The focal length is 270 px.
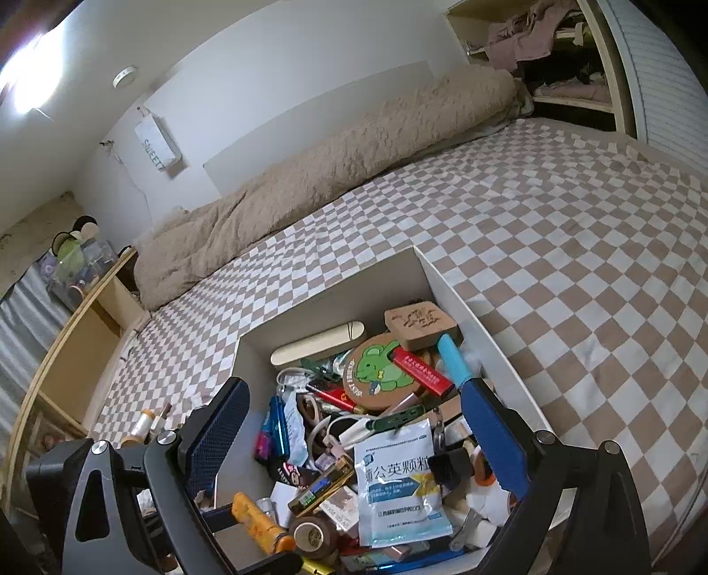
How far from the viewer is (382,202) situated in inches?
28.80

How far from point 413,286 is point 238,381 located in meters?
0.278

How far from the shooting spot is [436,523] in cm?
13.5

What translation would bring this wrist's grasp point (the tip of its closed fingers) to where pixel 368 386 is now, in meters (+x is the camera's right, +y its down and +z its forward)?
(0.011, 0.048, 0.143)

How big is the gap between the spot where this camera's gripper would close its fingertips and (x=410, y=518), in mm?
119

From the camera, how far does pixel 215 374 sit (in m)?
0.517

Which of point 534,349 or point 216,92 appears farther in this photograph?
point 216,92

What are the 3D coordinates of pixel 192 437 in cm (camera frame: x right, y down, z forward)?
(-5.2, 4.2, 6.8)

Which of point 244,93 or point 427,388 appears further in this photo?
point 244,93

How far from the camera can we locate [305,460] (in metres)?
0.237

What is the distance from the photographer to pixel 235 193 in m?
1.013

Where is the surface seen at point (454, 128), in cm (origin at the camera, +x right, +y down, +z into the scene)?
(33.9, -60.7, 75.7)

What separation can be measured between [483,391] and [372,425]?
145 millimetres

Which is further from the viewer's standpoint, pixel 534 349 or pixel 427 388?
pixel 534 349

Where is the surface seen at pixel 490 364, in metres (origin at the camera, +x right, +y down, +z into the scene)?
(0.107, 0.048, 0.197)

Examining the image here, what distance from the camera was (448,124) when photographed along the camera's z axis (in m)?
0.750

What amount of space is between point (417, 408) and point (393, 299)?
0.165 meters

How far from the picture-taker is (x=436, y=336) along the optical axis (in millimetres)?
271

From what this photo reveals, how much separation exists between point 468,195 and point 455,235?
0.539 feet

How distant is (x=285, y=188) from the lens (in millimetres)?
923

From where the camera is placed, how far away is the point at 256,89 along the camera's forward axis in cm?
86.8

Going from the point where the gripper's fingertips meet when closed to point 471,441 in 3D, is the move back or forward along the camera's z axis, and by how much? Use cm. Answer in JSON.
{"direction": "forward", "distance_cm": 5.0}

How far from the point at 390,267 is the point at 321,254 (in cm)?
37.5

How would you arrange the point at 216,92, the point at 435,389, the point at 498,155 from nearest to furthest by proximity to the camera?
the point at 435,389
the point at 498,155
the point at 216,92

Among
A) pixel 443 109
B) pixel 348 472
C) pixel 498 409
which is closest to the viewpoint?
pixel 498 409

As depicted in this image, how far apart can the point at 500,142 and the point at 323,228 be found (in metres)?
0.655

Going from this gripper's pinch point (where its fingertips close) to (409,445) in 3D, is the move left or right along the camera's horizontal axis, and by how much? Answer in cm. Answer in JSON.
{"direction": "right", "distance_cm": 4.0}
